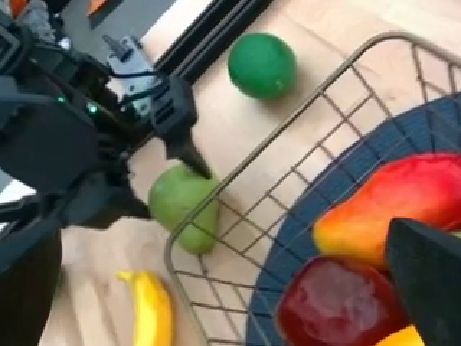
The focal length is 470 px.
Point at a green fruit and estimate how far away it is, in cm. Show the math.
Location: (260, 61)
Endpoints: (228, 66), (296, 66)
Size in pixels = 296 - 228 = 68 px
Actual size ≈ 6.8 cm
Distance = focal length · actual size / size in pixels = 470 · 6.8 / 68 = 47.0 cm
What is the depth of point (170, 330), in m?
0.44
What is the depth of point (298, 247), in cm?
40.6
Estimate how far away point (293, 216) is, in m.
0.42
